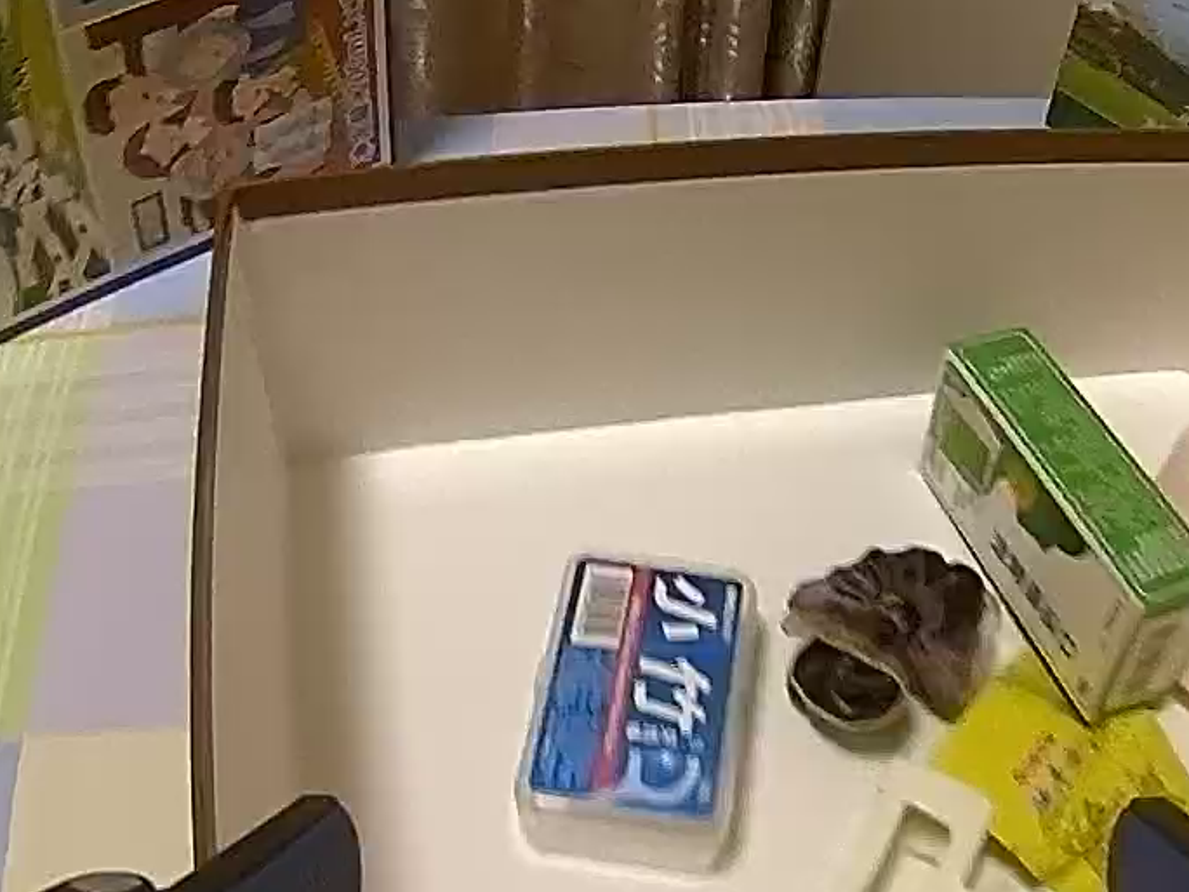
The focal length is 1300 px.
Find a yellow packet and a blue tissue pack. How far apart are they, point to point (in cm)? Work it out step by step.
Yellow packet: at (1057, 772), depth ≈ 35.2 cm
Blue tissue pack: at (644, 712), depth ≈ 34.0 cm
Offset across the image ≈ 11.6 cm
Depth offset = 35.2 - 34.0 = 1.2 cm
Total distance = √(offset across the image² + depth offset²) = √(11.6² + 1.2²) = 11.7 cm
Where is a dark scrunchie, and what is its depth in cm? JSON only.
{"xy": [883, 633], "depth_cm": 35.2}
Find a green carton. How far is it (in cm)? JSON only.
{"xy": [1075, 512], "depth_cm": 35.8}
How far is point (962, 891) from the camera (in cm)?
33.0
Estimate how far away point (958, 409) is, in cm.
40.6
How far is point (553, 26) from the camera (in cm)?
149.7
